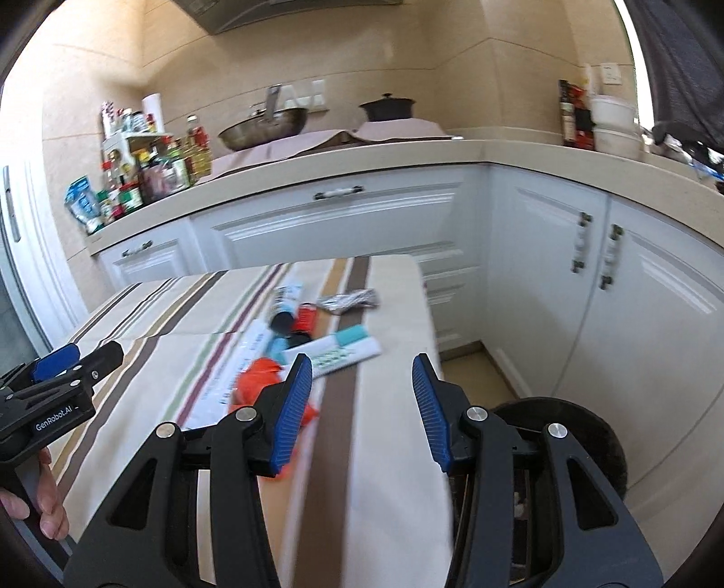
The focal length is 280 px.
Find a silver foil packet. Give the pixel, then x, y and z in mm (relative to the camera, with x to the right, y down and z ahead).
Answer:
(351,301), at (-13, 10, 313)

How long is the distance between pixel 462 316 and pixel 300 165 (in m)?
0.68

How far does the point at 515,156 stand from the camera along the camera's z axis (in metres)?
0.51

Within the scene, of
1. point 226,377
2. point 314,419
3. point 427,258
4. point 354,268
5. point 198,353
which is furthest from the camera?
point 427,258

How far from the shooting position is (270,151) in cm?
65.5

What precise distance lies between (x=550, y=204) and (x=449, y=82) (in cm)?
76.5

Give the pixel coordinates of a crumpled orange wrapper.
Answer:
(258, 380)

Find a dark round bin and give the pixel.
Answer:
[579,434]

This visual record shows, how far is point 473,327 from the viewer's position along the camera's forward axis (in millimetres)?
925

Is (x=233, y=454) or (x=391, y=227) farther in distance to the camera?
(x=391, y=227)

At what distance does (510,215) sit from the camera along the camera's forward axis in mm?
629

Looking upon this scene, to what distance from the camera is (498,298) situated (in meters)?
0.78

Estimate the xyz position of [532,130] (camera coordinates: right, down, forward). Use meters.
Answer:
(0.534, -0.512, 0.653)

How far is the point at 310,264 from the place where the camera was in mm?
467

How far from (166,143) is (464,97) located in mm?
1123

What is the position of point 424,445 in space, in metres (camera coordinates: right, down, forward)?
(0.042, 0.104, 0.167)

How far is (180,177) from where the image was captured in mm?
668

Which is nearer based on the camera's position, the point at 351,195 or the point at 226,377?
the point at 226,377

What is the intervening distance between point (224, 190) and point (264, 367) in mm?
542

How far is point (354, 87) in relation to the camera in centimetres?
94.5
